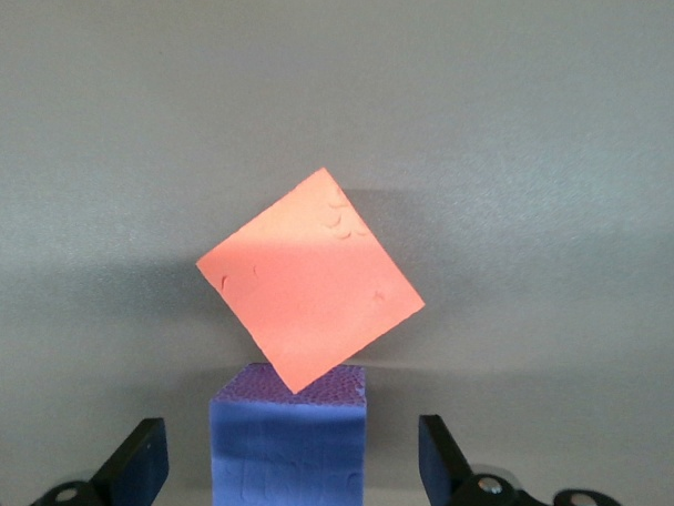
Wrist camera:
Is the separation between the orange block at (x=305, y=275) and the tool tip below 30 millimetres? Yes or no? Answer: no
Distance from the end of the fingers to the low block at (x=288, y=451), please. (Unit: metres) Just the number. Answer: 0.011
